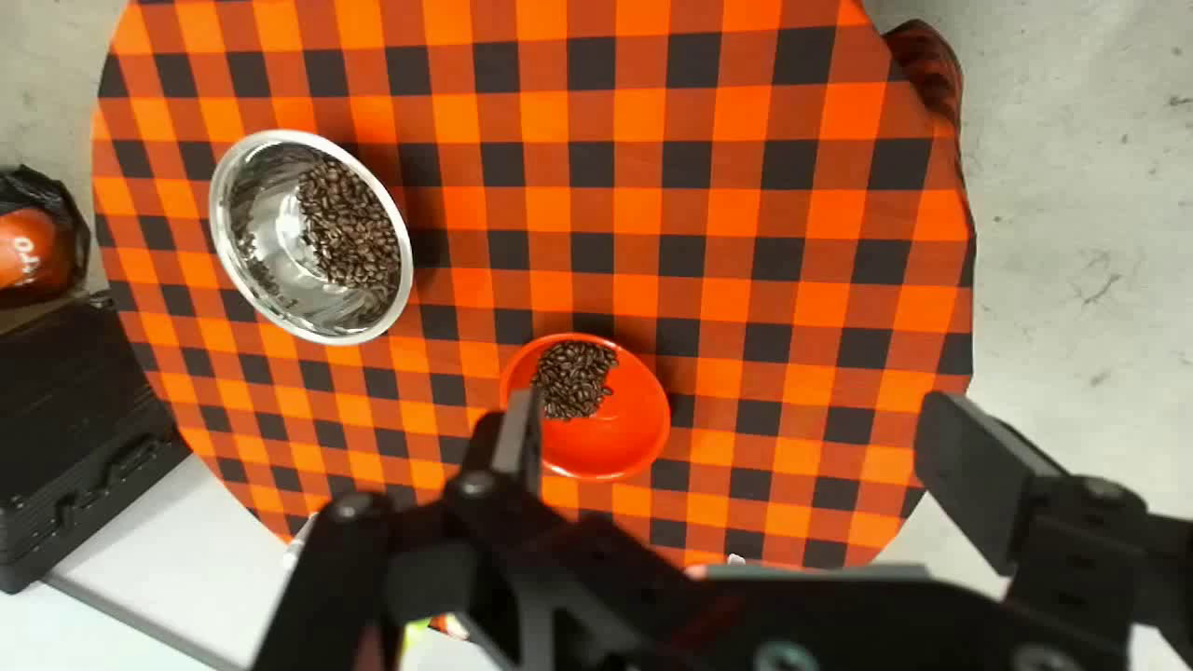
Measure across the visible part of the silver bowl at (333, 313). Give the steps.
Real span ≈ 19.6 cm
Edge pixels: (226, 153), (394, 321)
Apparent span = √((394 - 226)² + (321 - 153)²) = 238 px
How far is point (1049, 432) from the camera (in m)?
1.388
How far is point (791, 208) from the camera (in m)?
0.560
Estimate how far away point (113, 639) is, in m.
1.398
